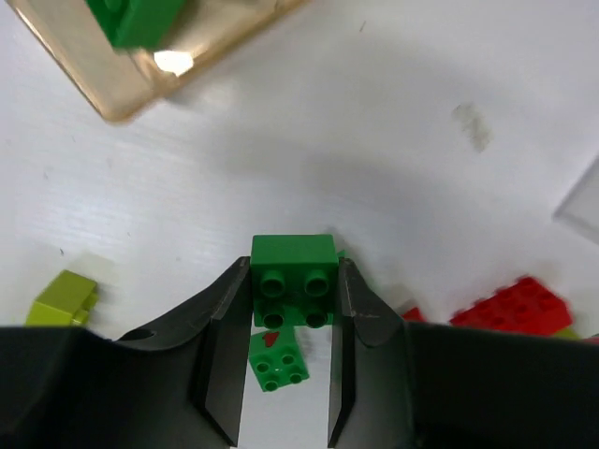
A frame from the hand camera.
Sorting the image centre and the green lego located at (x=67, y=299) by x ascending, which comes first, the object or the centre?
the object
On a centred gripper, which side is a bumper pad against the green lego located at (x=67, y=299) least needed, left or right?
right
